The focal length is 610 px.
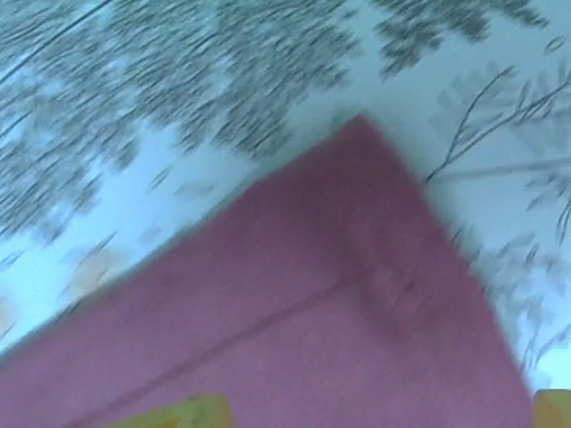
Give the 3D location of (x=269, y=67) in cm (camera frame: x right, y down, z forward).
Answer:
(-0.4, -3.7, 15.3)

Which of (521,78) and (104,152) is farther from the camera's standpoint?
(104,152)

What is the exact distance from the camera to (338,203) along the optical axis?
14.9cm

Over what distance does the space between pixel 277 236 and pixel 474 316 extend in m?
0.051

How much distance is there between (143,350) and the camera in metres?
0.160

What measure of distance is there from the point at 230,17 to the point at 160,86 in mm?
25

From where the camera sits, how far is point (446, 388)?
0.468ft

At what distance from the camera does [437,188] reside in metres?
0.143

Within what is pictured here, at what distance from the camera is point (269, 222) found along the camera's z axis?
153 millimetres

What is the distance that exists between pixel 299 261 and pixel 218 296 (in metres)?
0.022

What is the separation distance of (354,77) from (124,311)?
0.270 ft

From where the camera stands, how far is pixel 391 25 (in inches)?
5.75

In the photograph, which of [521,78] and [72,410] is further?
[72,410]

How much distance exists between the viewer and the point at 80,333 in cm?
16.4

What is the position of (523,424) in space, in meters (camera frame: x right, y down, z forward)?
(0.056, 0.050, 0.139)

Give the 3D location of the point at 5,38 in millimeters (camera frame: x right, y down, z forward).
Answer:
(-73, -46, 170)

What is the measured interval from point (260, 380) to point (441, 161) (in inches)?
2.73

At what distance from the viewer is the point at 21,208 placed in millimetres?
168

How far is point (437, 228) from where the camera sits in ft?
0.470

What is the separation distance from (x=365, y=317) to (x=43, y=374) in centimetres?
8.4
